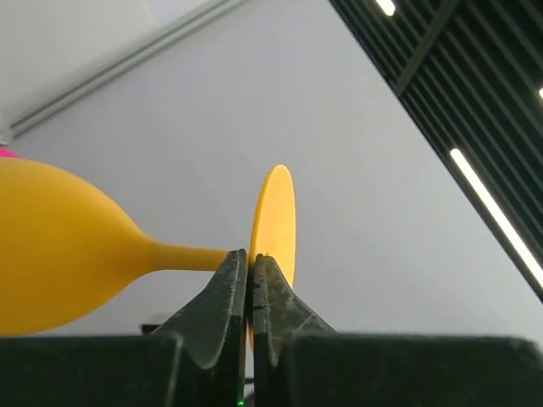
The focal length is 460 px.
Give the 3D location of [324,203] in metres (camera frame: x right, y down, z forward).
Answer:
(0.105, 0.000, 0.925)

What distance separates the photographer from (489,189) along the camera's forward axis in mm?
3067

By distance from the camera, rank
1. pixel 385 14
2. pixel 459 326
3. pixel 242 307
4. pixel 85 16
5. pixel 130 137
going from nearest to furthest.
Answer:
1. pixel 242 307
2. pixel 85 16
3. pixel 459 326
4. pixel 130 137
5. pixel 385 14

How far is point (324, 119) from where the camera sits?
95.2cm

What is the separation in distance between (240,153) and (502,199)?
2.567m

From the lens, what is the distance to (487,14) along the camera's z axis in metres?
2.131

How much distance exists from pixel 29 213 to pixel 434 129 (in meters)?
3.356

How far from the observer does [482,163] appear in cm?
293.9

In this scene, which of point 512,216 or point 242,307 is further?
point 512,216

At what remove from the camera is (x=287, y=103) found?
958 mm

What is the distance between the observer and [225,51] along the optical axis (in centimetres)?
97.8

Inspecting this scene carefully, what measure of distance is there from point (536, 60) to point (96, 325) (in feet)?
6.859

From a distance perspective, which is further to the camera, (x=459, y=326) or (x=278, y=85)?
(x=278, y=85)

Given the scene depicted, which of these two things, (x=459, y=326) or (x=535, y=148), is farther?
(x=535, y=148)

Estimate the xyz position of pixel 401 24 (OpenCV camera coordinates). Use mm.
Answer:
(789, -1090, 2815)

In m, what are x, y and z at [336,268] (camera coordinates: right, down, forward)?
(0.126, 0.127, 0.905)

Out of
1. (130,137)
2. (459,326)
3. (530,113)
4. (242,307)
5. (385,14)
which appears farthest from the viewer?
(385,14)

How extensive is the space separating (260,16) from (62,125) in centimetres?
48.5

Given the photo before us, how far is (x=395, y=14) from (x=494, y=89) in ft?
2.566

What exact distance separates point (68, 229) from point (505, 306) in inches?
36.55

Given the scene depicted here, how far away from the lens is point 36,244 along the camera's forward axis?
0.134m

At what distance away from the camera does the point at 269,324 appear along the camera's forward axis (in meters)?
0.084

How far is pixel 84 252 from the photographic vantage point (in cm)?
14.0
